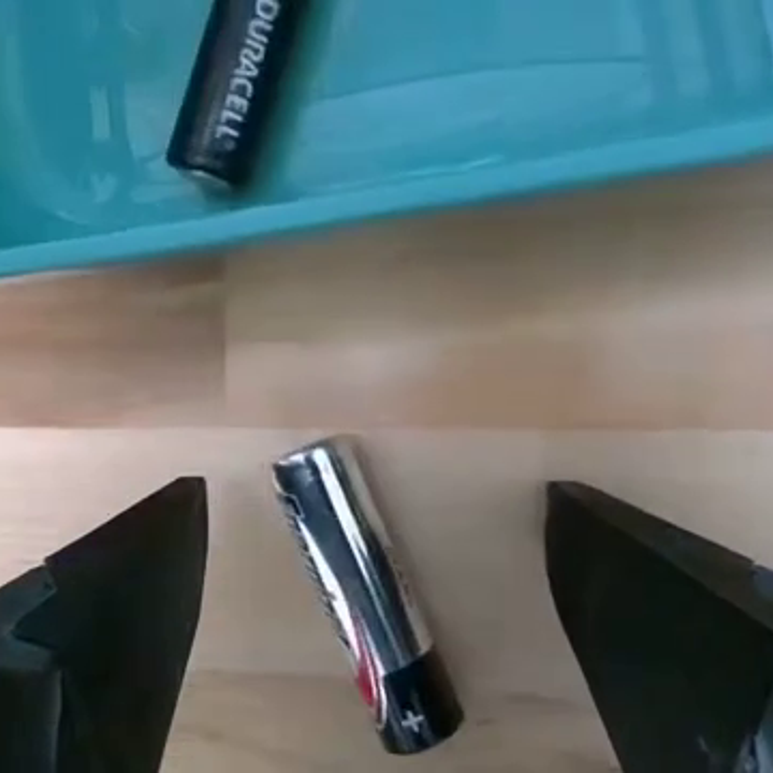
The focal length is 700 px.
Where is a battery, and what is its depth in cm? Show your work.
Position in the image: (321, 482)
Edges: (327, 613), (404, 582)
Size in the image = sqrt((404 - 327)^2 + (613 - 582)^2) = 83 px
Real size ≈ 1.4 cm
Distance from the camera = focal length * real size / size in the image = 700 * 1.4 / 83 = 11.8 cm
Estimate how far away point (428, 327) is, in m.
0.114
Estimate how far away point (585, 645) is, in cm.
9.3
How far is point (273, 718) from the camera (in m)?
0.122
